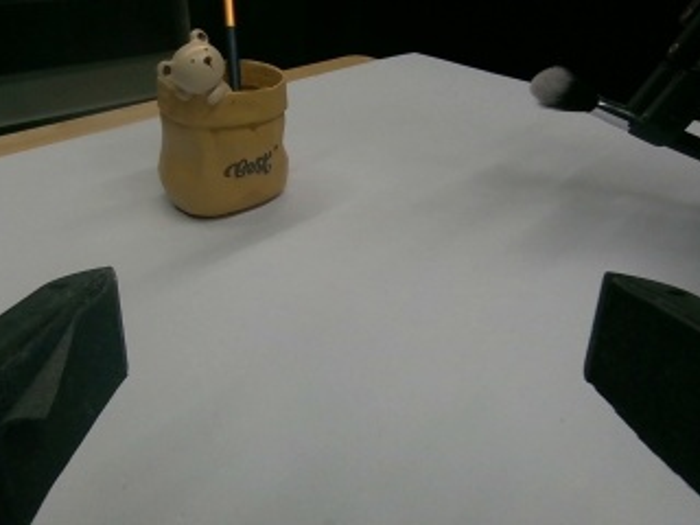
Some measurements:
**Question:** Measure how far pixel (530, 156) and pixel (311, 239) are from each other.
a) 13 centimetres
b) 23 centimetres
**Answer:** b

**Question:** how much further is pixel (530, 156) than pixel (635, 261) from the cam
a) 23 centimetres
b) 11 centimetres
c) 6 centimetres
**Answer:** b

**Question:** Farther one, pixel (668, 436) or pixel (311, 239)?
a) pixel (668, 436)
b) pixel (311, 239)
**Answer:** b

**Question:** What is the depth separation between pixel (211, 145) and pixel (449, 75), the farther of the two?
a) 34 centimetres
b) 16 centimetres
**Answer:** a

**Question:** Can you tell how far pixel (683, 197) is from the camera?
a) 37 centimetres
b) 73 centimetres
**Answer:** a

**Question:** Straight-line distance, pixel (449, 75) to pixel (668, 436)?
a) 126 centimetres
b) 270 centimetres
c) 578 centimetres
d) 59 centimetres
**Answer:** d

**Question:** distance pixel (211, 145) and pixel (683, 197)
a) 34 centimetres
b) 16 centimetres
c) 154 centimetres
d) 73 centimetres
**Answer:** a

